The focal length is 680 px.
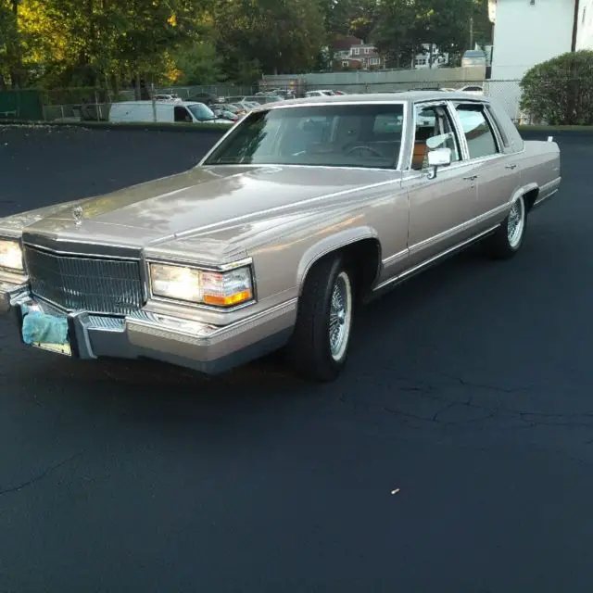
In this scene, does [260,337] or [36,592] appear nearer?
[36,592]

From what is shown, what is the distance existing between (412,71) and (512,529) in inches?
2031

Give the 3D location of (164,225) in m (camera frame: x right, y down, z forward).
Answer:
(-0.69, -0.37, 3.55)

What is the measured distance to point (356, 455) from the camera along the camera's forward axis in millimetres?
3246

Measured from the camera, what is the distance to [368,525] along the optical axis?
8.95 feet

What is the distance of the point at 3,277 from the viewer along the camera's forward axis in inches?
159

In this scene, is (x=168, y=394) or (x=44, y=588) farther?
(x=168, y=394)

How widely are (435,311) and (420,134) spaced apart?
4.45 ft

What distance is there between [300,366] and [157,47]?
2938 cm

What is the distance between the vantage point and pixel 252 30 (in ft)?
197

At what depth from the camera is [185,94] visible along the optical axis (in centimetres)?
4744

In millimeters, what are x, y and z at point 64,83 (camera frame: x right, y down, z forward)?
(-11243, -10301, 32750)

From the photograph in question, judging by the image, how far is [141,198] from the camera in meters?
4.19

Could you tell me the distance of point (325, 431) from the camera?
348 centimetres

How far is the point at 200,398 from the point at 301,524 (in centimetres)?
129

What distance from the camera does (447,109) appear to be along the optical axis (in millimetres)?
5414

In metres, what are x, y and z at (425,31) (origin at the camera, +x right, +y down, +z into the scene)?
(13.96, -28.66, 73.00)

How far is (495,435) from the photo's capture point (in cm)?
340

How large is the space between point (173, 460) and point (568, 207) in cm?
804

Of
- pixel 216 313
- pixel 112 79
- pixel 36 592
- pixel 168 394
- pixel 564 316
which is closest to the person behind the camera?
pixel 36 592

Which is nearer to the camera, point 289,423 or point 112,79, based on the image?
point 289,423

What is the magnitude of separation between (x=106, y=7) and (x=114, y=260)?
2877 cm

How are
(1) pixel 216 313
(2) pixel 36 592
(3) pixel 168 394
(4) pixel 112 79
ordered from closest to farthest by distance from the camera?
(2) pixel 36 592 < (1) pixel 216 313 < (3) pixel 168 394 < (4) pixel 112 79
